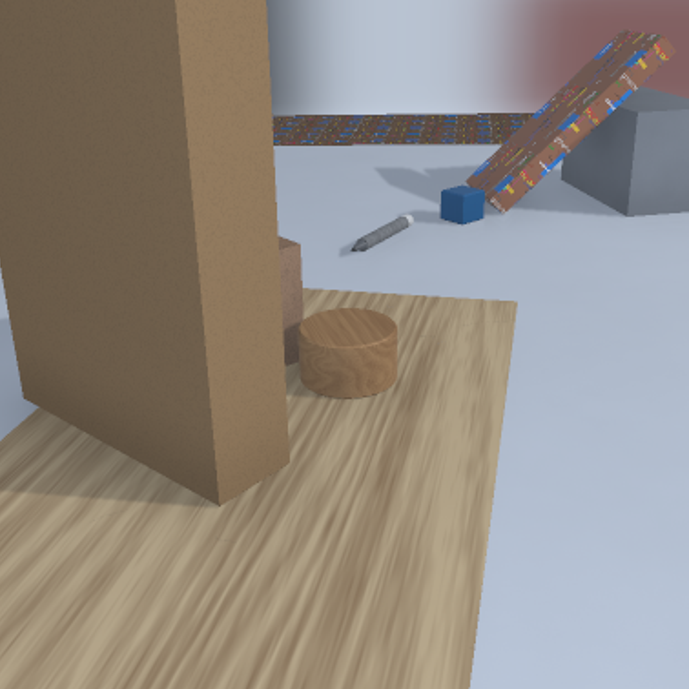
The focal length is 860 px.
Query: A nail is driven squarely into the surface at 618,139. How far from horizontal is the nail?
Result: about 0 deg
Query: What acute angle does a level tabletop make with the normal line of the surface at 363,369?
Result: about 0 deg
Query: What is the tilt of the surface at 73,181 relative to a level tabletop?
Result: about 90 deg
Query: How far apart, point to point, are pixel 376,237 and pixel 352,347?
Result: about 0.240 m
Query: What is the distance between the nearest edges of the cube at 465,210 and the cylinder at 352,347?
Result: about 0.255 m
